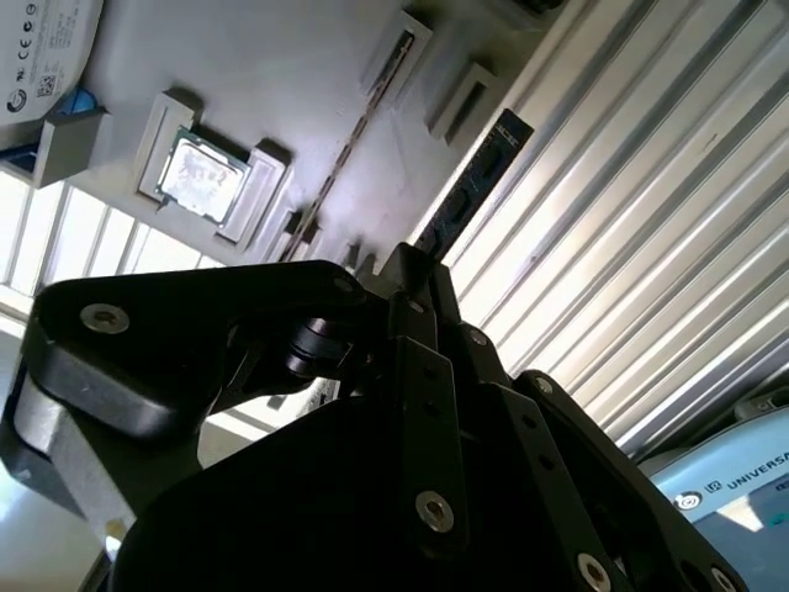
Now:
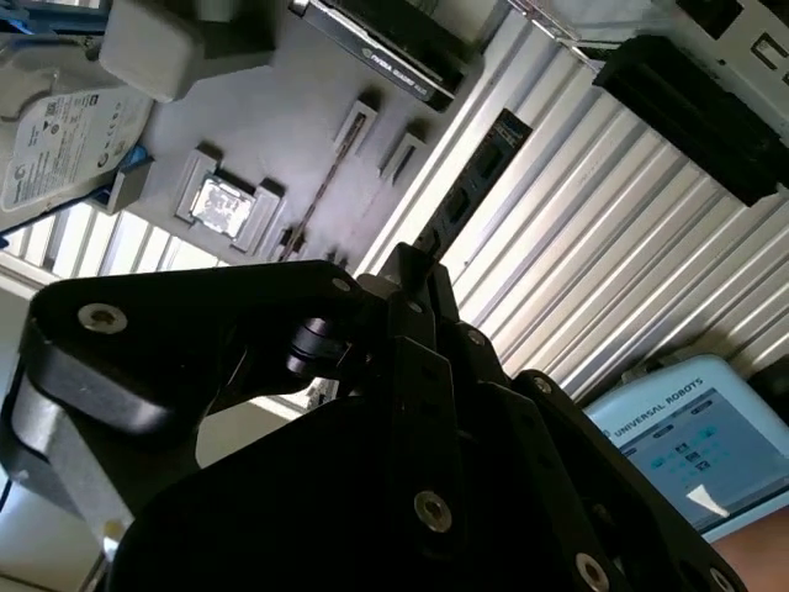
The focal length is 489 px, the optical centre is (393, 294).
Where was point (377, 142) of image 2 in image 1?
[426, 84]
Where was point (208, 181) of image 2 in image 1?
[183, 142]
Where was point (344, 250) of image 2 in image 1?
[372, 241]
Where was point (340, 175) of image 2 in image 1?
[371, 133]
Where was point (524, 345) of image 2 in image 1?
[606, 367]
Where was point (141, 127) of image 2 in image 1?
[82, 59]
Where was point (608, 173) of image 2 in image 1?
[748, 130]
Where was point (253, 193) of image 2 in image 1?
[246, 159]
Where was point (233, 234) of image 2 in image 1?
[219, 218]
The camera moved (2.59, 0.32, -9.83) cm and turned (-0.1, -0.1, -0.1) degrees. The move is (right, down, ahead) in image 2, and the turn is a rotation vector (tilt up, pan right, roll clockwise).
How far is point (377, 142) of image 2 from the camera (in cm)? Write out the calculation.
In image 1: (426, 84)
Lens distortion: small
With the camera's turn undone = (426, 84) rotated by (0.1, 0.1, 0.1) degrees = (427, 83)
Disparity in y = 83 - 142 = -59 px
Pixels from centre = 83 - 294 = -211 px
Depth = (focal length * move down - pixels from centre * move ahead) / disparity = (489 * 0.32 - (-211) * (-9.83)) / (-59) = (156.48 - 2074.13) / (-59) = -1917.65 / (-59) = 32.5 cm
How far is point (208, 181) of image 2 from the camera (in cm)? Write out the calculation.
In image 1: (183, 142)
Lens distortion: small
With the camera's turn undone = (183, 142) rotated by (0.1, 0.1, 0.1) degrees = (184, 141)
Disparity in y = 141 - 181 = -40 px
Pixels from centre = 141 - 294 = -153 px
Depth = (focal length * move down - pixels from centre * move ahead) / disparity = (489 * 0.32 - (-153) * (-9.83)) / (-40) = (156.48 - 1503.99) / (-40) = -1347.51 / (-40) = 33.7 cm
